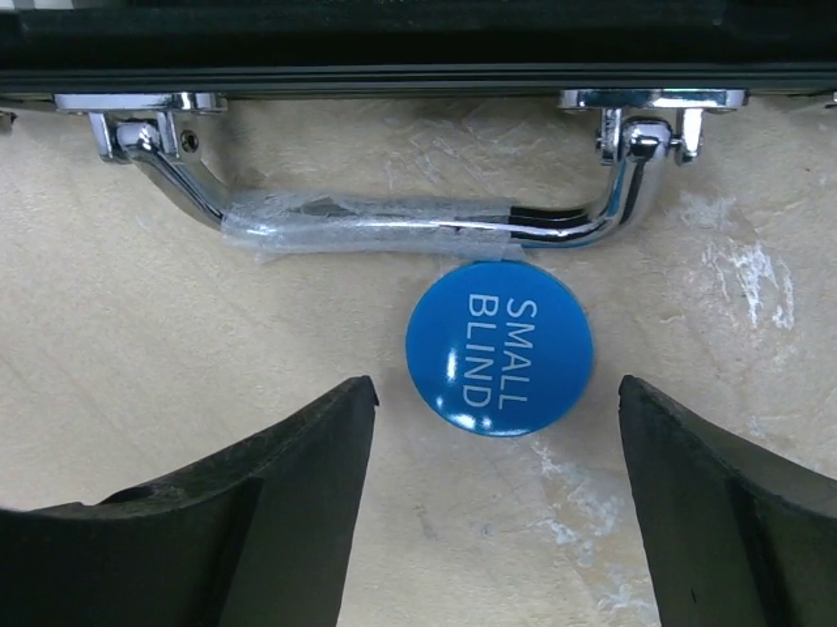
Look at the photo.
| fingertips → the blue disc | 21 millimeters |
